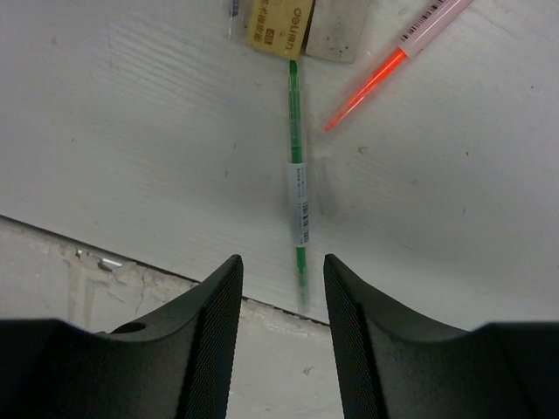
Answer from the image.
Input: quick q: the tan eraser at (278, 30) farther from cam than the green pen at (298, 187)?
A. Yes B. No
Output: B
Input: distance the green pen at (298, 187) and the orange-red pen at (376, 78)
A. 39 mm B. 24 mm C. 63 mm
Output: C
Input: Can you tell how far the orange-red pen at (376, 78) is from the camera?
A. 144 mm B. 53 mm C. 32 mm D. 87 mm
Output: A
